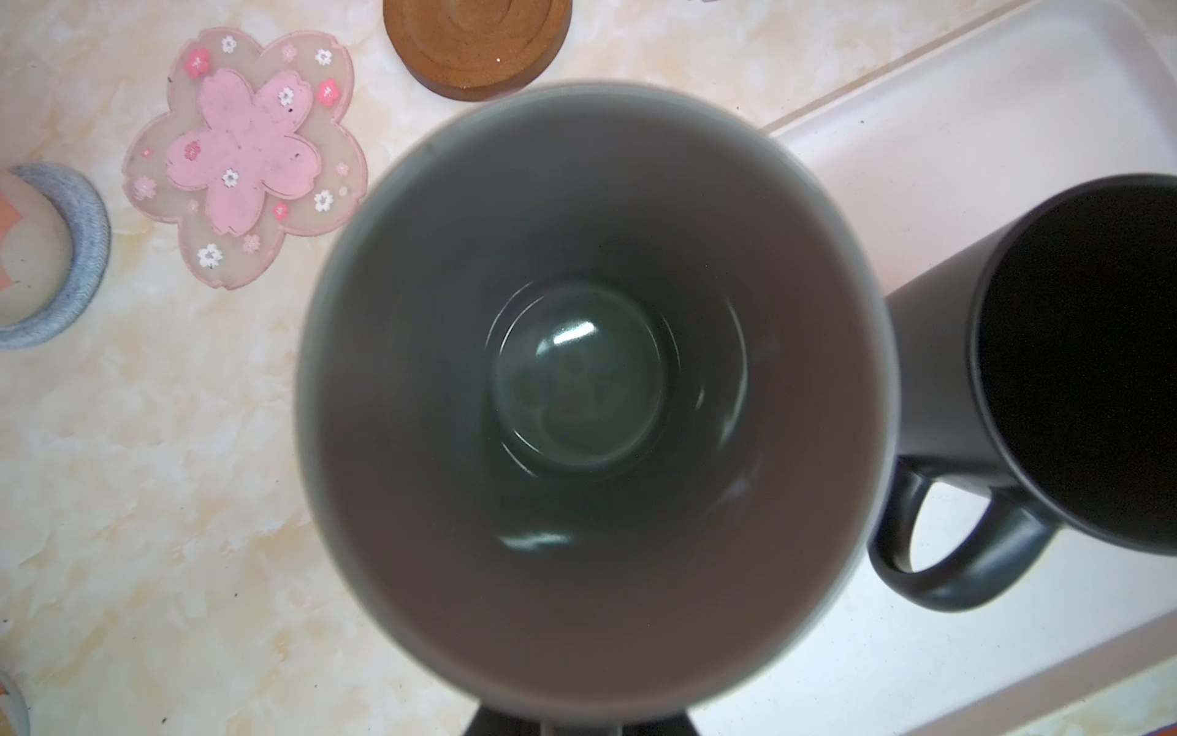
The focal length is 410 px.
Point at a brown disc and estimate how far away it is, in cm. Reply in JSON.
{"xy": [472, 47], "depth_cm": 23.2}
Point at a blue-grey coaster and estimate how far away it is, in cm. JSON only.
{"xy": [92, 238], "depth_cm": 24.5}
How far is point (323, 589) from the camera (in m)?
0.216
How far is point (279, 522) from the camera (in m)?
0.222
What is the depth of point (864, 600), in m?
0.192
